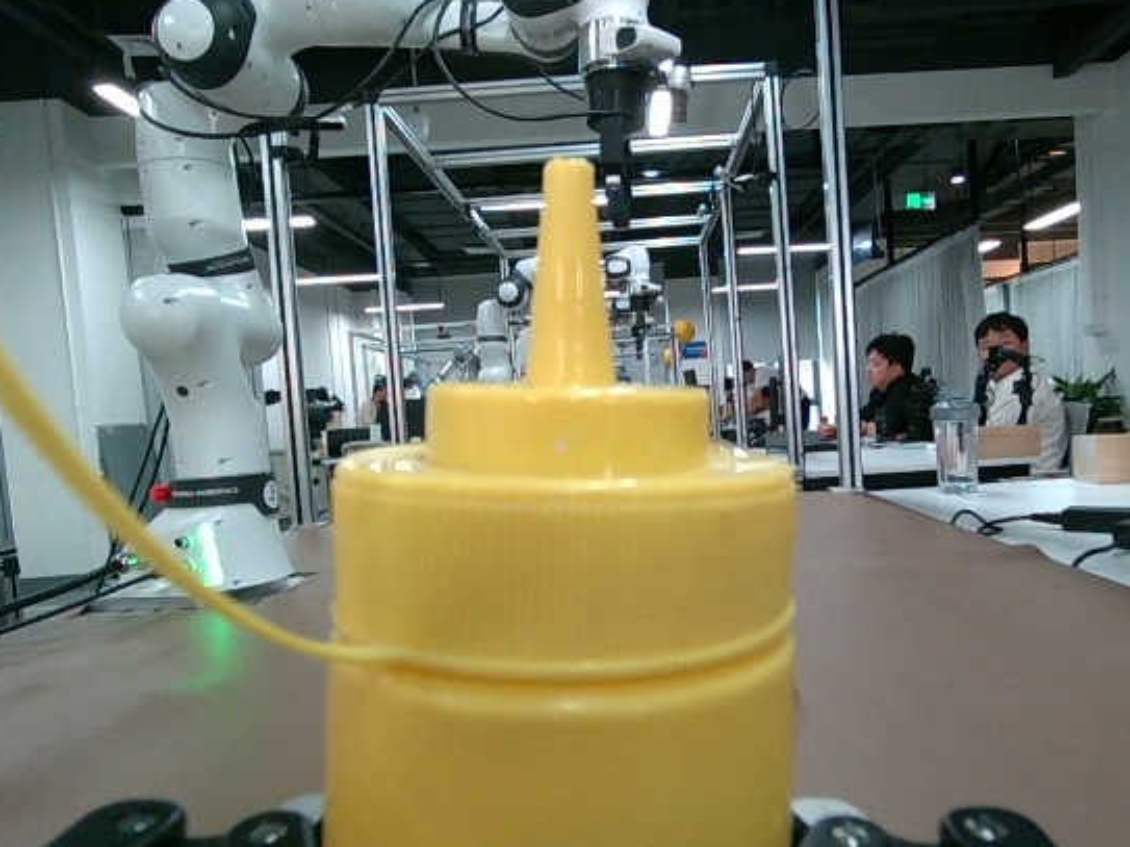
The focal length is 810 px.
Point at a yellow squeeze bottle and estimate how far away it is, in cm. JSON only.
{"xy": [565, 783], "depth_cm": 8.0}
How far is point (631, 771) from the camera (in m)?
0.081
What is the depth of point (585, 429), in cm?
8.6
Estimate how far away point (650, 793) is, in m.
0.082
